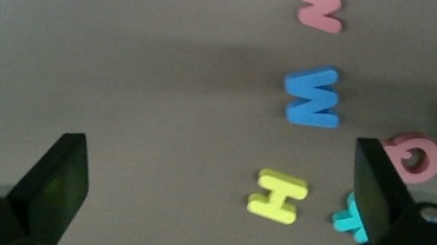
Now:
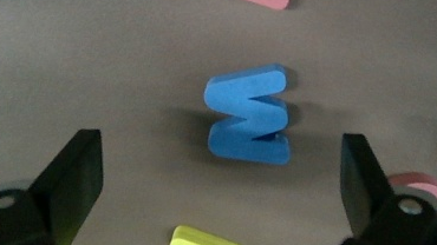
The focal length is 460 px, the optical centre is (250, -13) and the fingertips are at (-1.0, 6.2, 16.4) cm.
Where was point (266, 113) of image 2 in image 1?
[324, 96]
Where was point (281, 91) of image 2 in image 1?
[334, 82]
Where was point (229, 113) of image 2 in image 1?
[300, 96]
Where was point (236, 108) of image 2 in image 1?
[305, 93]
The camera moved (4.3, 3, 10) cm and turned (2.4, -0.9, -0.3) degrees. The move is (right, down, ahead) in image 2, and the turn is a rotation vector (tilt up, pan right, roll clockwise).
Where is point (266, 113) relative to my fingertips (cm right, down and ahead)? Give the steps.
In image 1: (324, 96)
Lens distortion: small
Without the rotation = (324, 96) rotated by (-2.4, 0.9, 0.3) degrees = (332, 117)
Parallax in x = 332 - 266 = 66 px
Pixels from centre = 332 - 250 = 82 px
Depth = (focal length * move right - pixels from centre * move ahead) / parallax = (460 * 4.3 - 82 * 10) / 66 = (1978 - 820) / 66 = 1158 / 66 = 17.5 cm
Right of the camera = (x - centre x) * depth / focal length = (266 - 250) * 17.5 / 460 = 0.6 cm
Down from the camera = (y - centre y) * depth / focal length = (113 - (-13)) * 17.5 / 460 = 4.8 cm
From the fingertips = (right, down, depth) - fingertips = (0.6, 4.8, 17.5) - (-1.0, 6.2, 16.4) = (1.6, -1.4, 1.1) cm
If I closed now, would that point be between the fingertips? maybe
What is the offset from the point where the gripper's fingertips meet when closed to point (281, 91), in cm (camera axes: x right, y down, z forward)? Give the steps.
In image 1: (334, 82)
Lens distortion: small
Without the rotation = (334, 82) rotated by (-2.4, 0.9, 0.3) degrees = (342, 103)
Parallax in x = 342 - 281 = 61 px
Pixels from centre = 342 - 250 = 92 px
Depth = (focal length * move right - pixels from centre * move ahead) / parallax = (460 * 4.3 - 92 * 10) / 61 = (1978 - 920) / 61 = 1058 / 61 = 17.3 cm
Right of the camera = (x - centre x) * depth / focal length = (281 - 250) * 17.3 / 460 = 1.2 cm
Down from the camera = (y - centre y) * depth / focal length = (91 - (-13)) * 17.3 / 460 = 3.9 cm
From the fingertips = (right, down, depth) - fingertips = (1.2, 3.9, 17.3) - (-1.0, 6.2, 16.4) = (2.2, -2.3, 0.9) cm
If I closed now, would that point be between the fingertips? no
